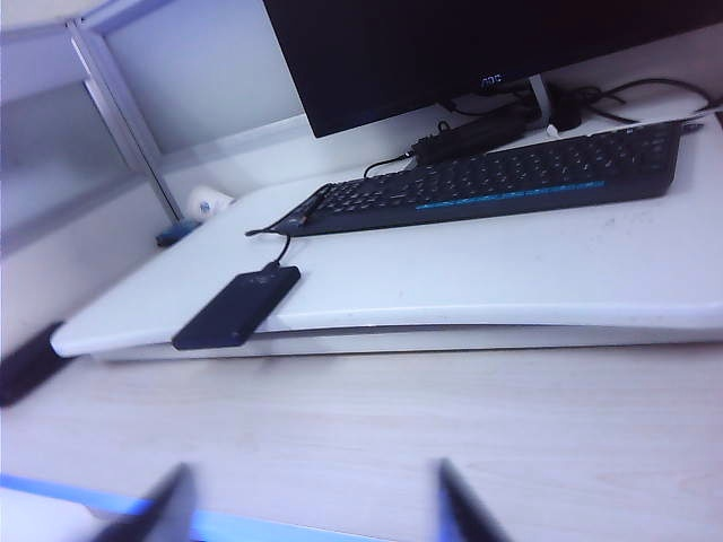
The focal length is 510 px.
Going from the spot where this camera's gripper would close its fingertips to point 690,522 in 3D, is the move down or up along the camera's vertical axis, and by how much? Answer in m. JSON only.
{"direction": "down", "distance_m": 0.088}

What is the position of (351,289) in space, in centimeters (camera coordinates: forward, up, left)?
(46.9, -1.9, 1.5)

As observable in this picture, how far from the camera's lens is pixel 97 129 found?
3.222 ft

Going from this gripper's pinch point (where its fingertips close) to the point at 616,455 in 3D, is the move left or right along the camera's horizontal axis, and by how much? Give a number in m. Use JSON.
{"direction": "right", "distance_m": 0.153}

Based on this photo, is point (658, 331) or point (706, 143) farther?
point (706, 143)

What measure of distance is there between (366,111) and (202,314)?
372 millimetres

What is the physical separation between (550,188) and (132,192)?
840mm

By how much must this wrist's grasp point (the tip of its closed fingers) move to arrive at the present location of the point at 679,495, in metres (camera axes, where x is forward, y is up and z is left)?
(0.171, -0.080, -0.170)

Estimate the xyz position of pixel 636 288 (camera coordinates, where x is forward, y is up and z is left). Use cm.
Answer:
(33.2, -1.2, -17.3)

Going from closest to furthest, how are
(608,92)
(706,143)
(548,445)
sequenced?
(548,445) → (706,143) → (608,92)

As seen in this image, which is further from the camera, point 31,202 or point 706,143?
point 31,202

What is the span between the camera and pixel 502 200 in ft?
1.584

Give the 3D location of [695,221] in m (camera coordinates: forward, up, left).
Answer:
(0.374, 0.034, -0.237)

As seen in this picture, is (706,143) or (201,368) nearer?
(706,143)

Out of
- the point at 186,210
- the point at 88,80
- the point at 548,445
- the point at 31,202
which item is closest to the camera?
the point at 548,445

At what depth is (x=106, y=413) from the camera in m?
0.540

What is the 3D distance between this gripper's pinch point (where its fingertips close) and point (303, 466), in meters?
0.304

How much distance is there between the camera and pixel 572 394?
0.350 metres

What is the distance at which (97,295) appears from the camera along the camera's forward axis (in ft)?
3.030

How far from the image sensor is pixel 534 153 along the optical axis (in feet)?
1.806

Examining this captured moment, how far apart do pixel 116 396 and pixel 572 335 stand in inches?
18.59

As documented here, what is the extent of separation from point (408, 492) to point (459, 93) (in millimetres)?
493

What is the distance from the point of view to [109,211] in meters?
0.967

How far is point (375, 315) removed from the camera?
422 millimetres

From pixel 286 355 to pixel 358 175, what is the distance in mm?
389

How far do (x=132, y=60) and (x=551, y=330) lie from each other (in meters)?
0.920

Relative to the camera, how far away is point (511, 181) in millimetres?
508
